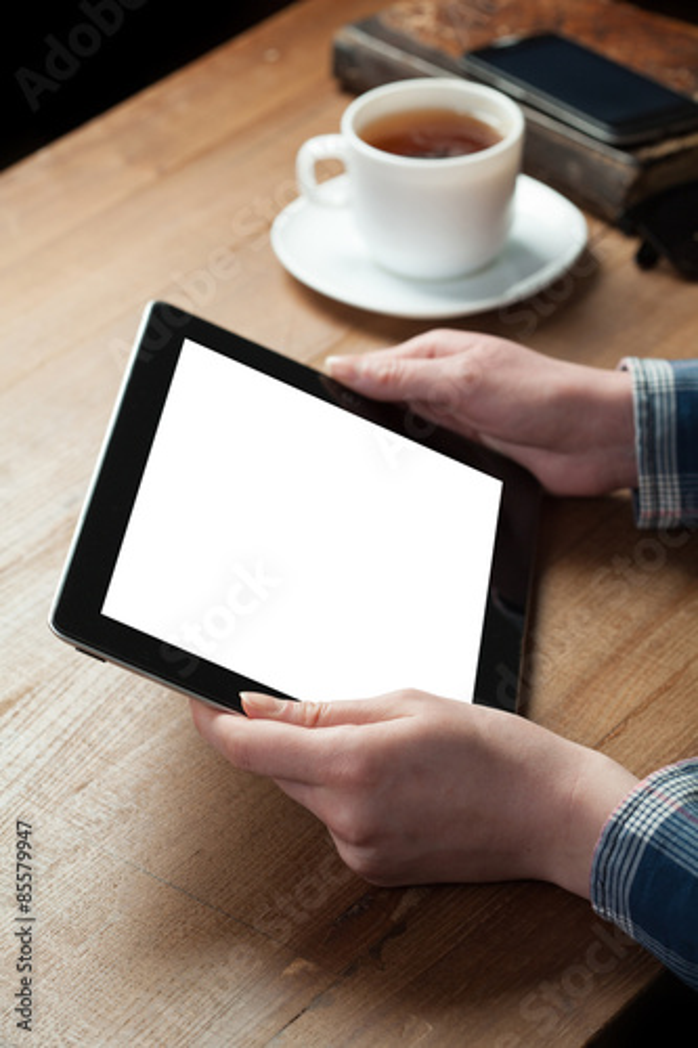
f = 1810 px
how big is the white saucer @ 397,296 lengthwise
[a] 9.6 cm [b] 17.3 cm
b
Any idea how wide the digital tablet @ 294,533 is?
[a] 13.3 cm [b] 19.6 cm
b
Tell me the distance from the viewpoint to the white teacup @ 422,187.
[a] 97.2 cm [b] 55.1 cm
a
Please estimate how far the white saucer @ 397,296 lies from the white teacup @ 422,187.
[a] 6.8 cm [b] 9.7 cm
a
